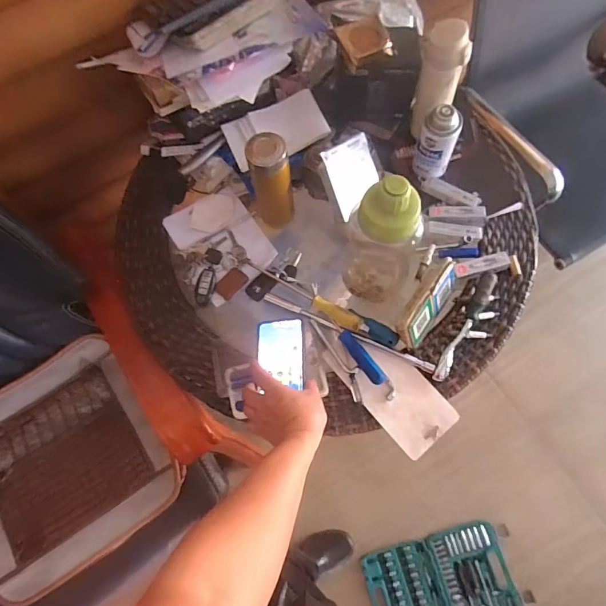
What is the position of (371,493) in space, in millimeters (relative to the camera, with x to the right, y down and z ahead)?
(225, 622, 1360)

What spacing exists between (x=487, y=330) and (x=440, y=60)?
448 millimetres

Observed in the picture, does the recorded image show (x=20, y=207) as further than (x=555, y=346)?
No

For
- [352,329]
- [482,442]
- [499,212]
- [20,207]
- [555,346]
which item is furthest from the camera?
[555,346]

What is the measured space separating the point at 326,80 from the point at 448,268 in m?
0.496

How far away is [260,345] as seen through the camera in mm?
694

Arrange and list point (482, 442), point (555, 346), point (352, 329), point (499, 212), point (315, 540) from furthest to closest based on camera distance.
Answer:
point (555, 346) → point (482, 442) → point (315, 540) → point (499, 212) → point (352, 329)

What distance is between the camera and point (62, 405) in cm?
95.3

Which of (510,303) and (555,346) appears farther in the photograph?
(555,346)

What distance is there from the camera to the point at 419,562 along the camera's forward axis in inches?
49.11

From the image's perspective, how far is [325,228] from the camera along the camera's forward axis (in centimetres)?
90.3

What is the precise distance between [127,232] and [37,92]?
32.9 centimetres

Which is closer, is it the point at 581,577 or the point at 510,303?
the point at 510,303

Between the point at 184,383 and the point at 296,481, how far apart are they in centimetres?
33.2

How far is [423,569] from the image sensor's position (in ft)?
4.072

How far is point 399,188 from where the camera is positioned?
478mm

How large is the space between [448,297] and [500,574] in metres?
1.018

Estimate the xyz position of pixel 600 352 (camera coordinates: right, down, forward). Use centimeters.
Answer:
(107.9, 17.9, 150.7)

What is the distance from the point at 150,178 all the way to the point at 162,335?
1.063ft

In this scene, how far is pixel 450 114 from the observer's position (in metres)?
0.688

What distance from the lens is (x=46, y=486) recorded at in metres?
0.903

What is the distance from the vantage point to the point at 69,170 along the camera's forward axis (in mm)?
954

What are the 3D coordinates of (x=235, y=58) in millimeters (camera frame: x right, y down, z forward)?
(-109, -396, 674)
